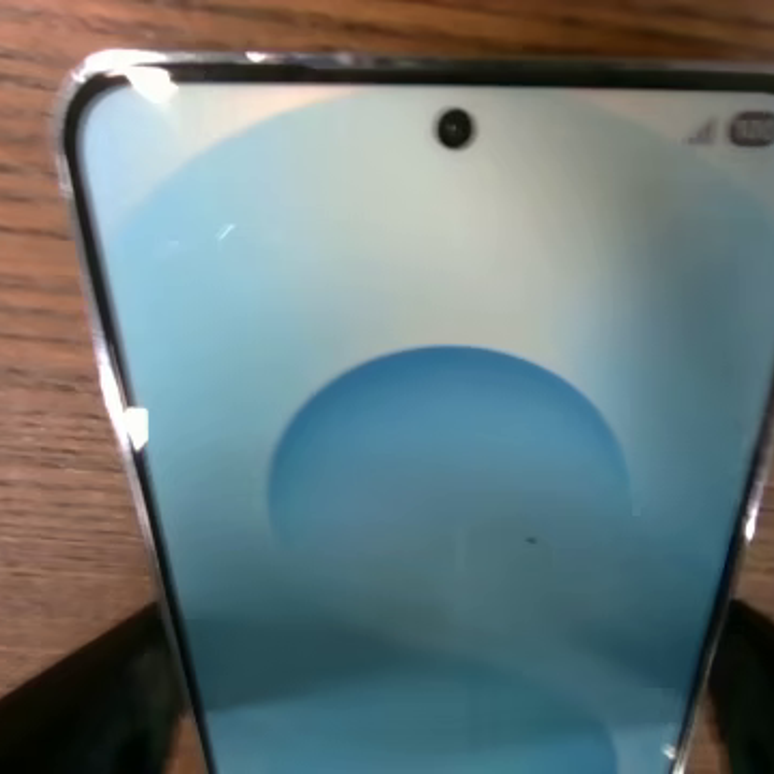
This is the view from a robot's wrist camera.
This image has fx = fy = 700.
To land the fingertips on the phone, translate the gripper 0 cm right, 5 cm up and 1 cm back.
